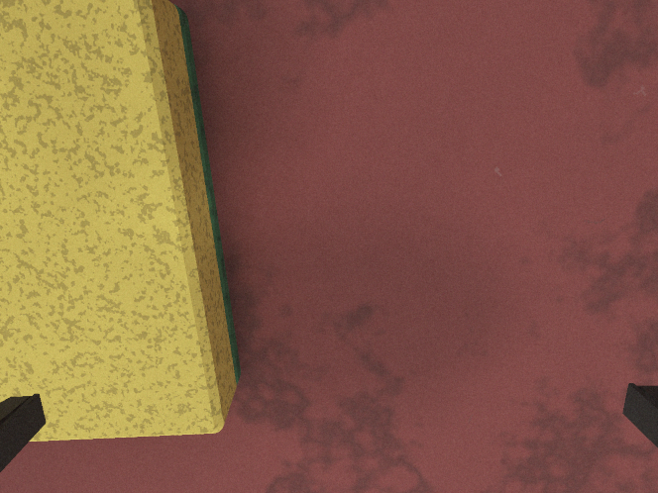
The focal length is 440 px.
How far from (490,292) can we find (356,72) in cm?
7.3

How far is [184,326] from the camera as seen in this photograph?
0.104 metres

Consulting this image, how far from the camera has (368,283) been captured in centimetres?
12.9

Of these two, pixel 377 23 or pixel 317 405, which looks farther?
pixel 317 405

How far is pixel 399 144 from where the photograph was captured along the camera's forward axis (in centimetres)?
11.7

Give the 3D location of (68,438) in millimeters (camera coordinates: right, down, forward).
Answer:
(-69, 51, 115)

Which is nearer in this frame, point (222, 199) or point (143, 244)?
point (143, 244)

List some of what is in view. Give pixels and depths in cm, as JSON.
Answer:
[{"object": "sponge", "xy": [92, 216], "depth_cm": 9.6}]

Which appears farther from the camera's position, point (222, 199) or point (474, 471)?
point (474, 471)

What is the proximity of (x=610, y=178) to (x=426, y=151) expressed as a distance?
1.98 inches

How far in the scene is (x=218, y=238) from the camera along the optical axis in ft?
0.398

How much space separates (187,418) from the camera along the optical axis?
112 millimetres

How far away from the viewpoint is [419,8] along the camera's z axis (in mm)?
107

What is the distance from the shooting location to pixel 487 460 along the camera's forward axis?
14.9 cm

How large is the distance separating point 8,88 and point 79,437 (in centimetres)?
8.6

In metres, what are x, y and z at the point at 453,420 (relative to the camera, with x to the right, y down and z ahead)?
(0.041, 0.057, 0.144)

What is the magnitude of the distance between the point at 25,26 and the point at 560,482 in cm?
19.7

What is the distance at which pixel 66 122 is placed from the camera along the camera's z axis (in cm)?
9.0
